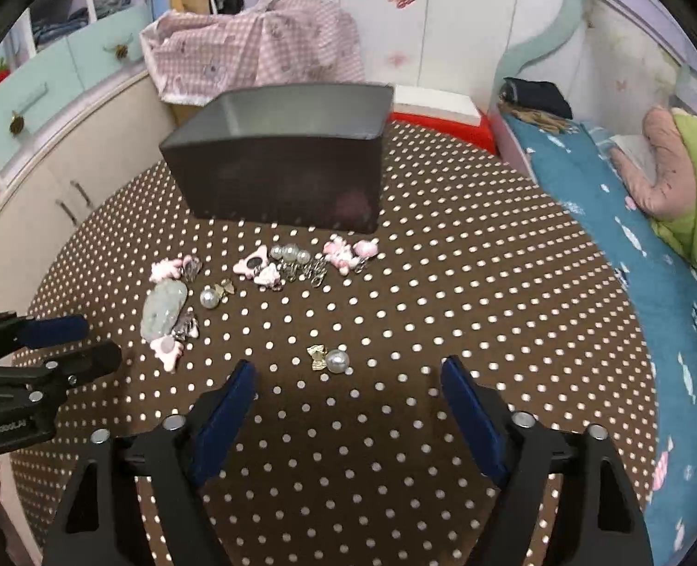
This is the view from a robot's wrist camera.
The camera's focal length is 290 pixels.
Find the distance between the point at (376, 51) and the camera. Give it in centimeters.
Approximately 106 centimeters
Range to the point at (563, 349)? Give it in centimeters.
Approximately 13 centimeters
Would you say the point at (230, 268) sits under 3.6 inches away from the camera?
No
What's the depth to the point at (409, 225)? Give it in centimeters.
Approximately 19 centimeters
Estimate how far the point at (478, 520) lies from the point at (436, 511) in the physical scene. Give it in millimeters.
Approximately 23 millimeters
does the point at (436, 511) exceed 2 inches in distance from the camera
Yes
